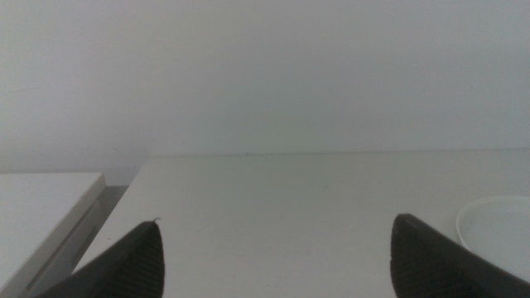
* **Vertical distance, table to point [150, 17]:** 0.229 m
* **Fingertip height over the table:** 0.206 m
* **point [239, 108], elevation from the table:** 0.082 m
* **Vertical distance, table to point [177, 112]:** 0.078 m
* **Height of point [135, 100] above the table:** 0.101 m
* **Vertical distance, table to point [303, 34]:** 0.199 m
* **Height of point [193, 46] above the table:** 0.185 m
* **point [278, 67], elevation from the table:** 0.149 m
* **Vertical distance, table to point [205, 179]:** 0.000 m
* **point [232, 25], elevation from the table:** 0.214 m
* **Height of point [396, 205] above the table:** 0.000 m
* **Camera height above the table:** 0.282 m
